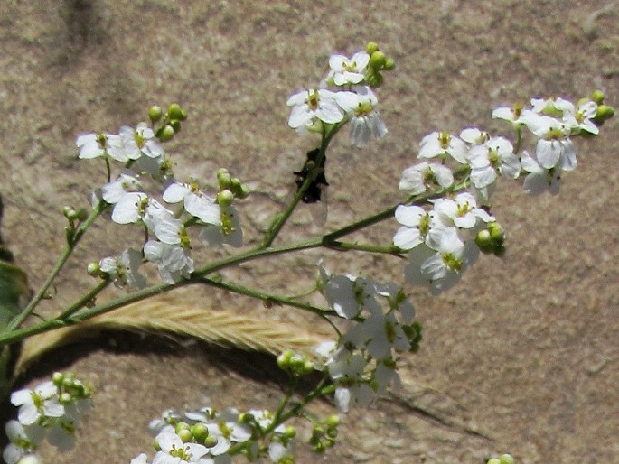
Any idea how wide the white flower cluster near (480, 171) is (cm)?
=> 1.5 centimeters
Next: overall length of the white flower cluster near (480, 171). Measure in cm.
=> 2.7 centimeters
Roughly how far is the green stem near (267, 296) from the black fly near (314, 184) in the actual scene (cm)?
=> 1.9 centimeters
